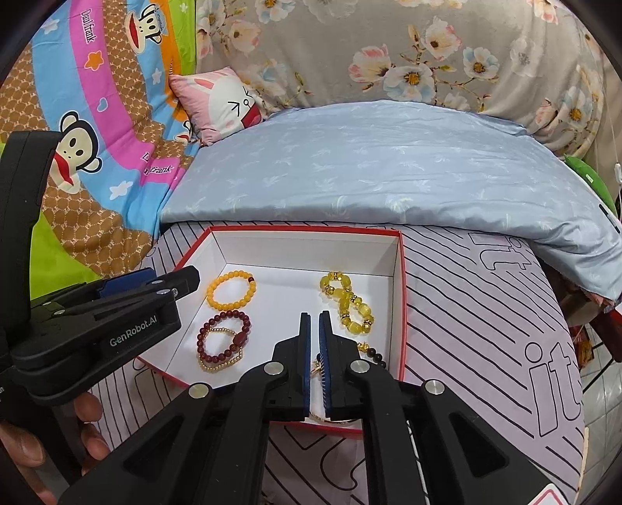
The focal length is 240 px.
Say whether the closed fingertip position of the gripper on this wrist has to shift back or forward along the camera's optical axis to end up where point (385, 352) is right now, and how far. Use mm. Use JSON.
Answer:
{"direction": "forward", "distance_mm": 74}

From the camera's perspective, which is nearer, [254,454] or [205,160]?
[254,454]

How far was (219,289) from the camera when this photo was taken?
0.953 feet

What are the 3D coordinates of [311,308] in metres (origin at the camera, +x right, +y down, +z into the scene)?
(-0.001, 0.050, 0.254)

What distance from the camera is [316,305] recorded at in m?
0.256

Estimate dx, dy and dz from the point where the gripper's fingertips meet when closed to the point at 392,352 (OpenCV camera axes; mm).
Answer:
(67, 41, 57)

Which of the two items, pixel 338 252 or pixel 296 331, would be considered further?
pixel 338 252

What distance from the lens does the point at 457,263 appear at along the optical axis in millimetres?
265

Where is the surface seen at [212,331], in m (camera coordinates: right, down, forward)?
(-0.110, 0.078, 0.243)

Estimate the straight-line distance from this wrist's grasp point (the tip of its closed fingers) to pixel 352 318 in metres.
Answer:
0.113

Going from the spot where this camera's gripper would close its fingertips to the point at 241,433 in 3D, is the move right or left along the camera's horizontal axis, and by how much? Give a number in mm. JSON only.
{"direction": "left", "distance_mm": 19}

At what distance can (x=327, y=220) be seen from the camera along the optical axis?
0.357m

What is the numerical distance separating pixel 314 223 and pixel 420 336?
0.225 m

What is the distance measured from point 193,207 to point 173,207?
0.202ft

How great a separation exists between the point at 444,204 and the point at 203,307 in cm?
35.4

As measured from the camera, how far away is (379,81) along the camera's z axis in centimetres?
77.3

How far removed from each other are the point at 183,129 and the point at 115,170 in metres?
0.342

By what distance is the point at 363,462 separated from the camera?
136 mm

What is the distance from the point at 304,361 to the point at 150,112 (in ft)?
2.806

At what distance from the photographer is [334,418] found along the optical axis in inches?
2.56

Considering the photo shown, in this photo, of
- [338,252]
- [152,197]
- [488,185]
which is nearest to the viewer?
[338,252]

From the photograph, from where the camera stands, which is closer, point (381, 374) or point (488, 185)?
point (381, 374)

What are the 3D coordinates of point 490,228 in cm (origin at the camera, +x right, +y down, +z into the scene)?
(26.6, -4.9, 28.6)

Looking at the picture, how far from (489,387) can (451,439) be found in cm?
17.9

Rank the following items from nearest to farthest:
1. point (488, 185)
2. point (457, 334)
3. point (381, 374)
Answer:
point (381, 374) → point (457, 334) → point (488, 185)

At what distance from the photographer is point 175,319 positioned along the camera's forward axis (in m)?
0.100

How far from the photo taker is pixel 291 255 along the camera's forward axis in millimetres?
283
